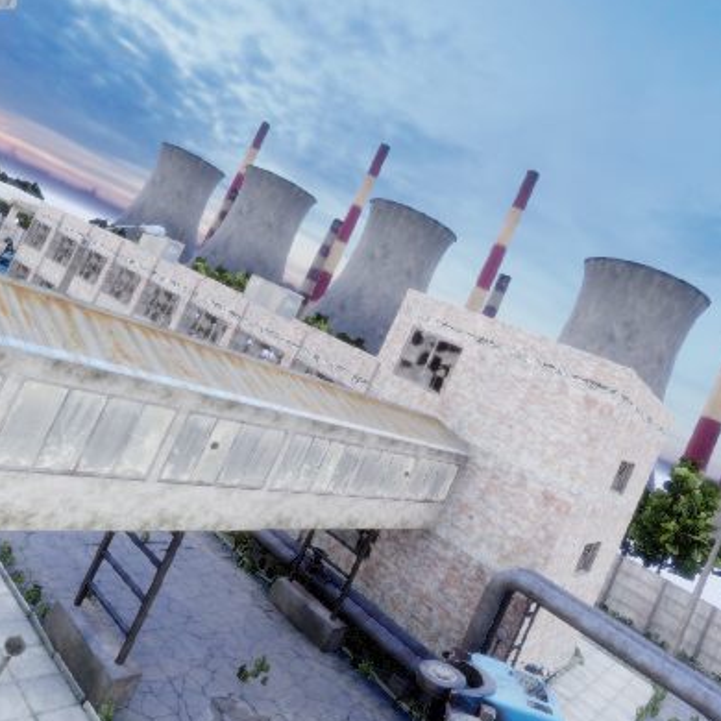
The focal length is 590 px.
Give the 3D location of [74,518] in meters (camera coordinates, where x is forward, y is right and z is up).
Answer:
(10.81, -4.99, -2.72)

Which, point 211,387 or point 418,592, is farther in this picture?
point 418,592

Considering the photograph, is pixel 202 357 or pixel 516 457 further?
pixel 516 457

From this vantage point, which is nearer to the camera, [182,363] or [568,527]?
[182,363]

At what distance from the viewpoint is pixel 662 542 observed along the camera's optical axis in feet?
130

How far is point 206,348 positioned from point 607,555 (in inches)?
847

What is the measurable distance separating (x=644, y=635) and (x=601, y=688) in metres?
14.1

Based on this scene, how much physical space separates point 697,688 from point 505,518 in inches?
280

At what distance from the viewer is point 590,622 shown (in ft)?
54.5

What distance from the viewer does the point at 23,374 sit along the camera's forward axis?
9.18 m

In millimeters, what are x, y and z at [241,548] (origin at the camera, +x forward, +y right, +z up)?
(24157, -4643, -7292)

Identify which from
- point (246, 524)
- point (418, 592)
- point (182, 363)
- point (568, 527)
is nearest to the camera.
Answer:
point (182, 363)

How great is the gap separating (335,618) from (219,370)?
450 inches

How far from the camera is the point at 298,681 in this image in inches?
702

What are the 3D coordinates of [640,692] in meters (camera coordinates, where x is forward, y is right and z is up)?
(28.93, 13.35, -15.60)

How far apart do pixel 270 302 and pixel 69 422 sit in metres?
22.6

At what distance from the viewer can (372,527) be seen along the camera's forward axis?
18.6 m

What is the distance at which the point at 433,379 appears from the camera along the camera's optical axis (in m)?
28.6

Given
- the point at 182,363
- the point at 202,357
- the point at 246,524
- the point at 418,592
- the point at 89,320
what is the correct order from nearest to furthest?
the point at 89,320 < the point at 182,363 < the point at 202,357 < the point at 246,524 < the point at 418,592

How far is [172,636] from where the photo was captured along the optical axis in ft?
56.5

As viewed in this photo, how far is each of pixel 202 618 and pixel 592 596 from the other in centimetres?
1762

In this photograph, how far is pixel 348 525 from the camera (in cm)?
1757

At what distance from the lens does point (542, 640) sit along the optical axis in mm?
22743
